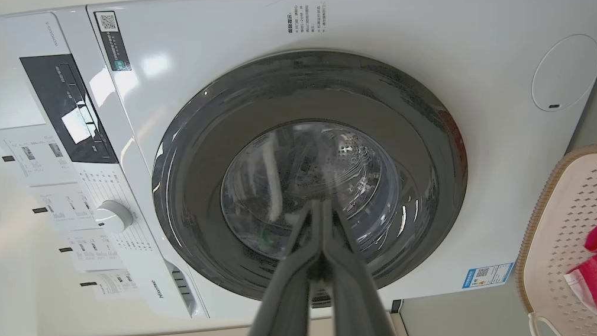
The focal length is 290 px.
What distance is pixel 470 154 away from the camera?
470 mm

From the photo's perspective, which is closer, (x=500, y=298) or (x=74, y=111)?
(x=74, y=111)

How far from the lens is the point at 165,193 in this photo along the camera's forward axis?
45.9 centimetres

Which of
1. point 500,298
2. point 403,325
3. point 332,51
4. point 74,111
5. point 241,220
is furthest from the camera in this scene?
point 403,325

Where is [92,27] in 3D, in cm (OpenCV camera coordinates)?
(-26.0, -17.7, 38.3)

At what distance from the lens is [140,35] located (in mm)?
387

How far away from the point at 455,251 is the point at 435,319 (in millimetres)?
754

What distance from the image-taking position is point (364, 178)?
533 millimetres

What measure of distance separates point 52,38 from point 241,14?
0.813 ft

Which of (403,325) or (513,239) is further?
(403,325)

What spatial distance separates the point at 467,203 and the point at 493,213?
2.68 inches

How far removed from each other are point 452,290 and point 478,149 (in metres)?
0.383

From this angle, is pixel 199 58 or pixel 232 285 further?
pixel 232 285

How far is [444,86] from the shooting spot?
41.4cm

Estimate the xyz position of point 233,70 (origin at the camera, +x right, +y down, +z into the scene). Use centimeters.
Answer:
(-8.4, -12.7, 38.9)

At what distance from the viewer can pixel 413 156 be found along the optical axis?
0.440 metres

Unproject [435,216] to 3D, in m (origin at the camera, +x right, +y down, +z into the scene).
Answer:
(0.243, 0.085, 0.493)

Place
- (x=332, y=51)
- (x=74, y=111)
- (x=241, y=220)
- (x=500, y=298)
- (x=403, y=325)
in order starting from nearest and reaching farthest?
(x=332, y=51) → (x=74, y=111) → (x=241, y=220) → (x=500, y=298) → (x=403, y=325)

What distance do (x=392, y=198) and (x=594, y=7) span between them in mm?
394

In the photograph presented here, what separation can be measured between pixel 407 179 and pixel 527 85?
22.7 cm

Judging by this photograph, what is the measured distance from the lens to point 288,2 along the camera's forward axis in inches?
14.46

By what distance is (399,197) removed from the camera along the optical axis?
501 millimetres

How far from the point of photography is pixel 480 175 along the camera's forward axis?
49.1 centimetres
